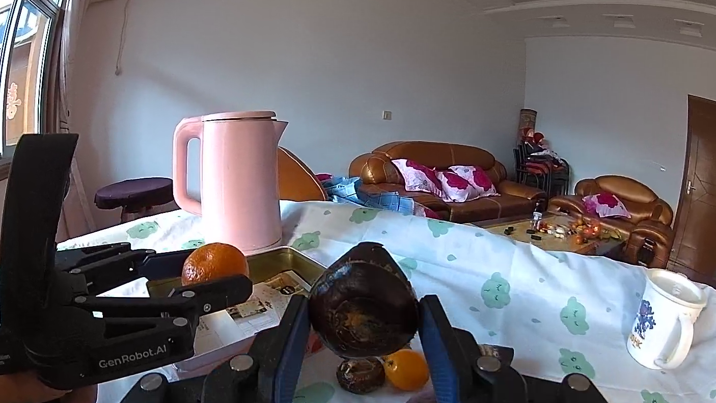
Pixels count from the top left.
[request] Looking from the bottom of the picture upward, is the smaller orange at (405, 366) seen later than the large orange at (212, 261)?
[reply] no
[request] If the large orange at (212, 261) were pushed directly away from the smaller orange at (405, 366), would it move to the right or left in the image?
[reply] left
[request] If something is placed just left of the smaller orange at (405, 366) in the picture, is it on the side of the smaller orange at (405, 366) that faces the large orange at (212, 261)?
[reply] yes
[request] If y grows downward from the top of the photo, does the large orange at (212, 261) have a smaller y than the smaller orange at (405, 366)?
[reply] yes
